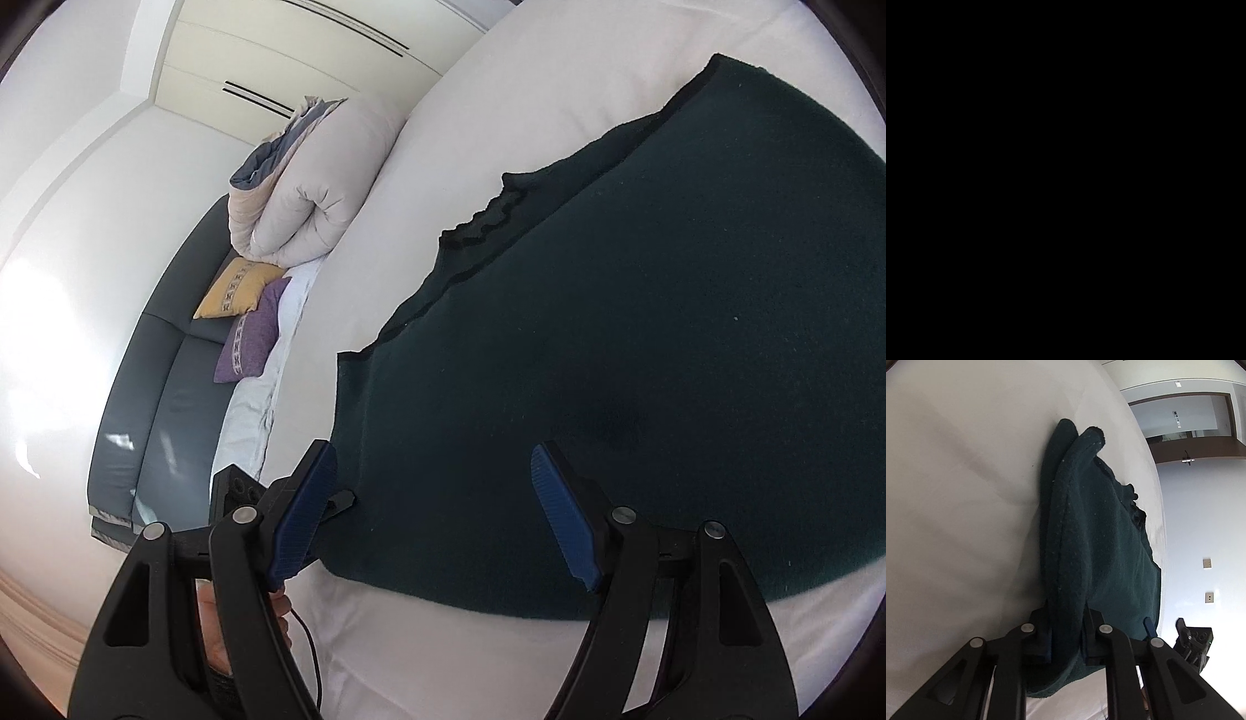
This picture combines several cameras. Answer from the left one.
point 206,487 depth from viewpoint	1.22 metres.
the grey headboard near 162,388 depth from viewpoint	1.29 metres.
point 588,502 depth from viewpoint	0.08 metres.
point 208,347 depth from viewpoint	1.50 metres.
point 230,546 depth from viewpoint	0.06 metres.
